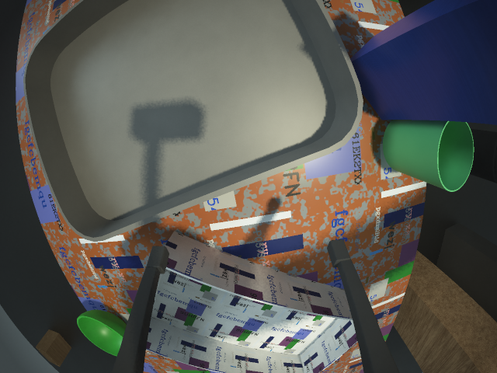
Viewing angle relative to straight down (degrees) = 15 deg
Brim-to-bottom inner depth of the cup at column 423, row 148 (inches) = 3.0 inches
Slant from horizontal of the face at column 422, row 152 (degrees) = 90 deg
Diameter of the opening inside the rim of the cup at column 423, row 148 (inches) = 2.4 inches
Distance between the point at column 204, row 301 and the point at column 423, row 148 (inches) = 11.0 inches
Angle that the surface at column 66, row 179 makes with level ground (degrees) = 90 deg
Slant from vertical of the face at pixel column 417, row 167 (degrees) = 1 deg
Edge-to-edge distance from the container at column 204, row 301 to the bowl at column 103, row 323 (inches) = 1.5 inches
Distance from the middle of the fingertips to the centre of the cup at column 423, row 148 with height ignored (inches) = 7.2 inches
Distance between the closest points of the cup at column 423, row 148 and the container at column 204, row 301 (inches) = 6.2 inches
